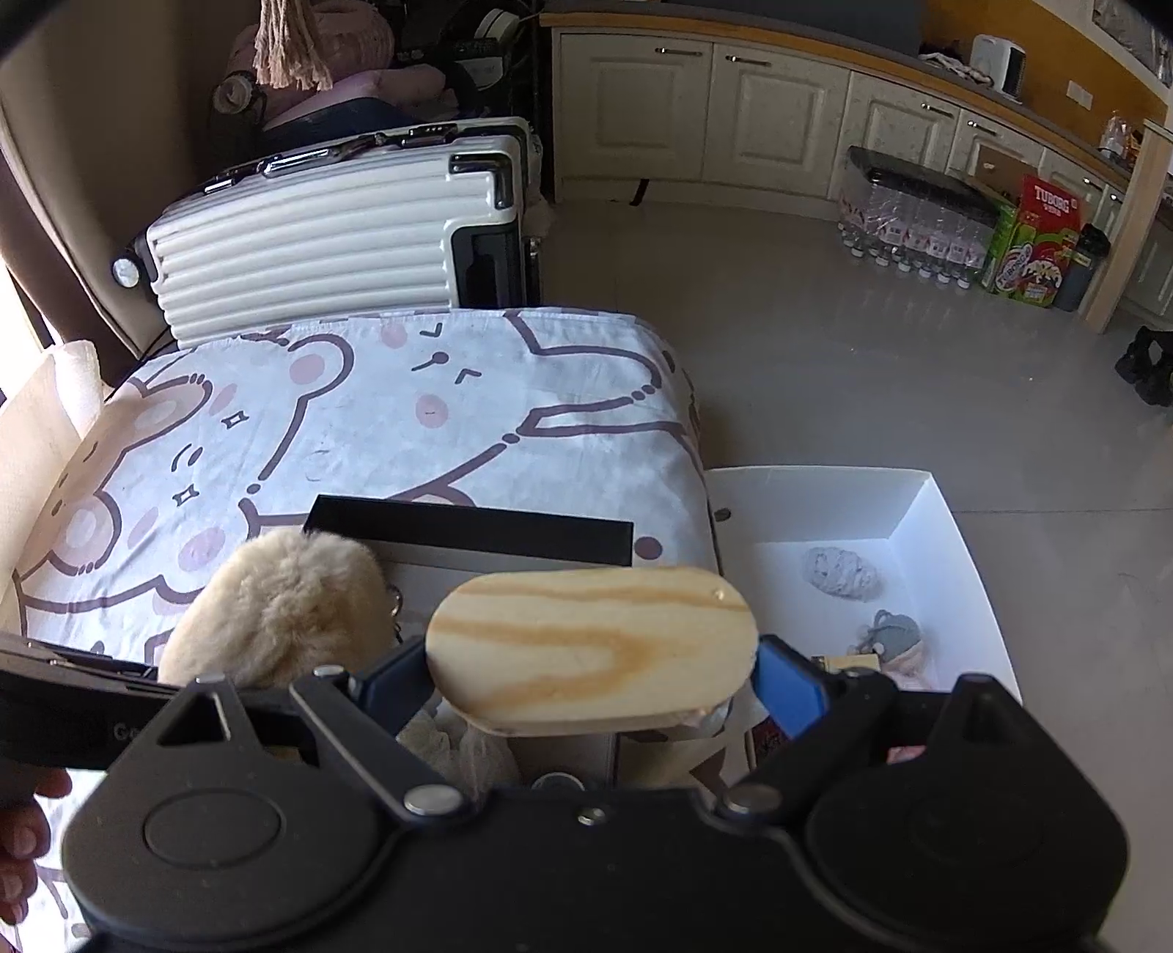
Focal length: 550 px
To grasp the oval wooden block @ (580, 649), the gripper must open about 1.6 inches.
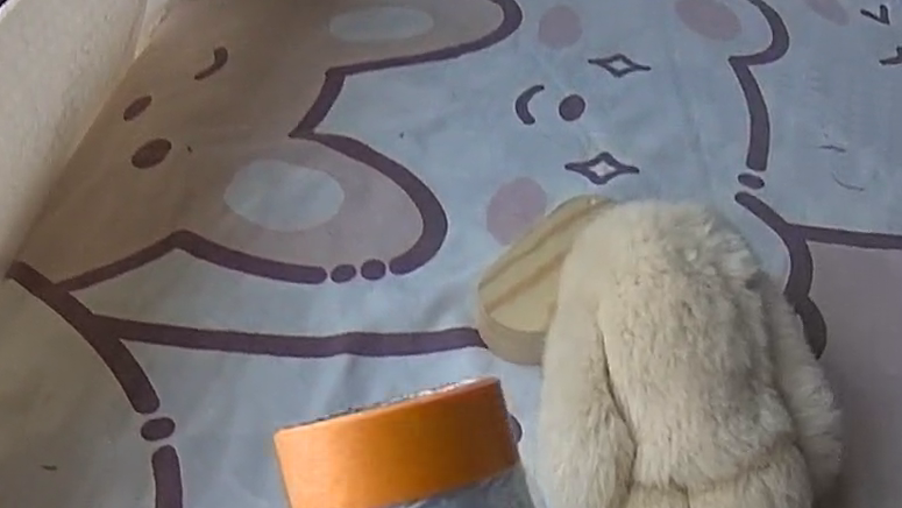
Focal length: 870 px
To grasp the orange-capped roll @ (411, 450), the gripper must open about 0.6 inches.
